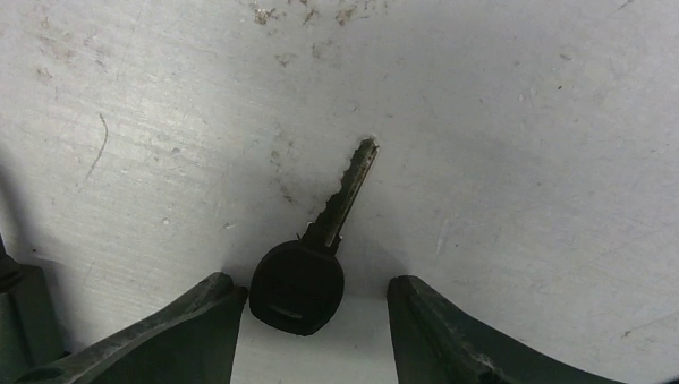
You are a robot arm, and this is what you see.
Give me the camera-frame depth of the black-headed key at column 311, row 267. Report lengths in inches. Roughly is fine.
5
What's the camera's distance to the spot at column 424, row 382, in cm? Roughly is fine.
10
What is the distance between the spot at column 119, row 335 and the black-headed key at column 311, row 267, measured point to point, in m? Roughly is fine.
0.06
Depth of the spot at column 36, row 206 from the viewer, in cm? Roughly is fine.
14
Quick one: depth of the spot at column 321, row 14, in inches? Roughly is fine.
5
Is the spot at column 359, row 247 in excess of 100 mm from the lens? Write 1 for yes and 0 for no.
1
